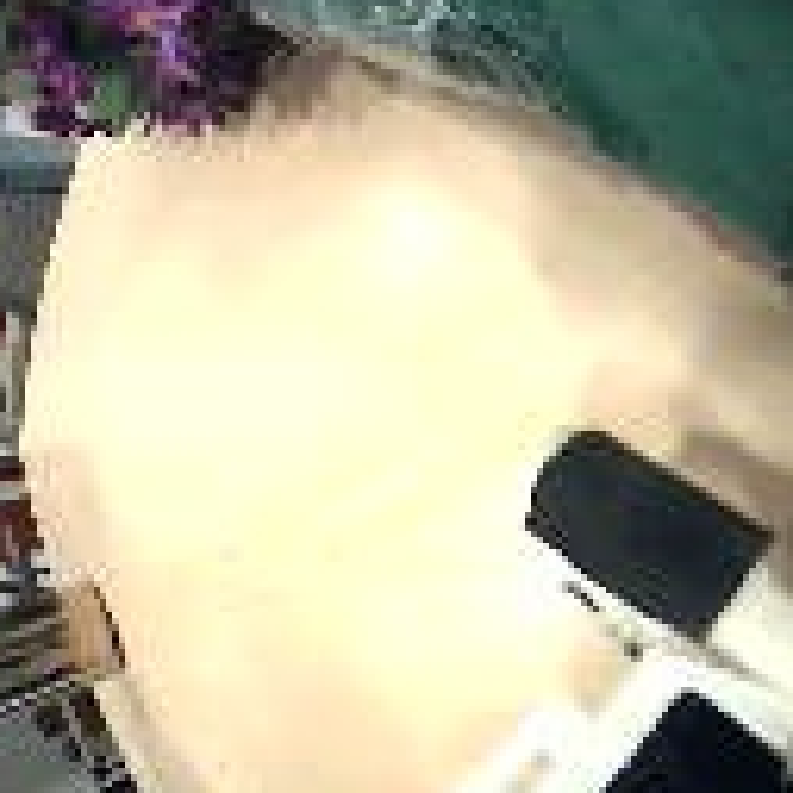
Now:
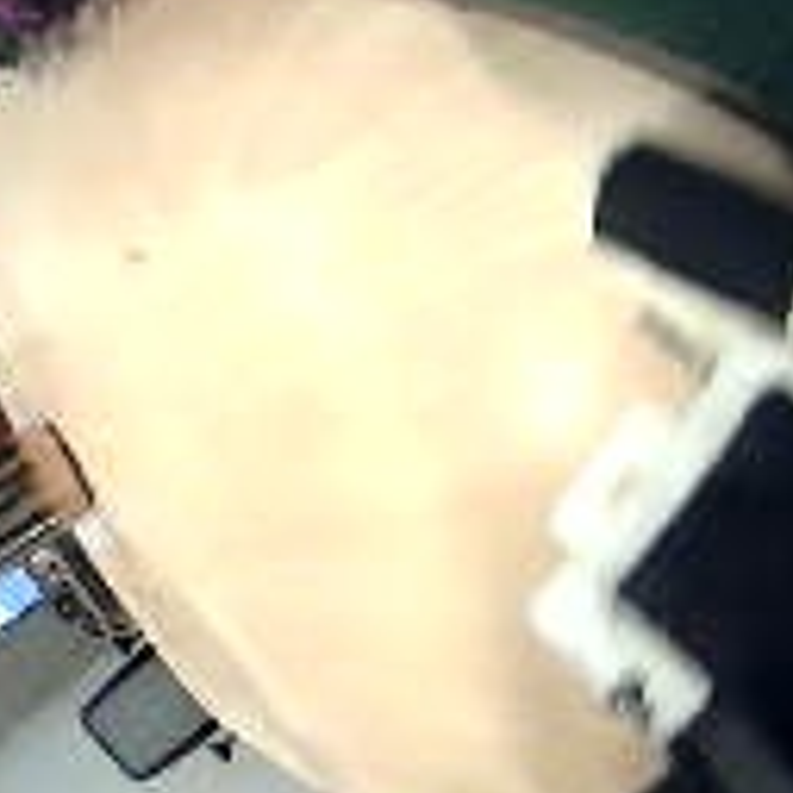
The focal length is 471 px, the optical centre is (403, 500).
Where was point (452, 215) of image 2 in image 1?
[456, 654]
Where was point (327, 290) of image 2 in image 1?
[370, 655]
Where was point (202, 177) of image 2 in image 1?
[285, 538]
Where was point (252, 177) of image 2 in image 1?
[325, 563]
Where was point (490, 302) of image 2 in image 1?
[474, 706]
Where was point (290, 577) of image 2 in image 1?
out of view
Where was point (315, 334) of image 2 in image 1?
[357, 674]
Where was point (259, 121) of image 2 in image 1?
[333, 531]
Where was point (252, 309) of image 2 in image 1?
[312, 637]
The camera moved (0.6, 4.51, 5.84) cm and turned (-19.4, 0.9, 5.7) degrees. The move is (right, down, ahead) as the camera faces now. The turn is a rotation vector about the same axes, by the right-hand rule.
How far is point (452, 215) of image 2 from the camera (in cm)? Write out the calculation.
Same point in image 1: (456, 654)
Lens distortion: too large to triangulate
Estimated depth ≈ 7.2 cm
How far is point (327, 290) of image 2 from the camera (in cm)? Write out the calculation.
Same point in image 1: (370, 655)
Lens distortion: too large to triangulate
Estimated depth ≈ 9.7 cm
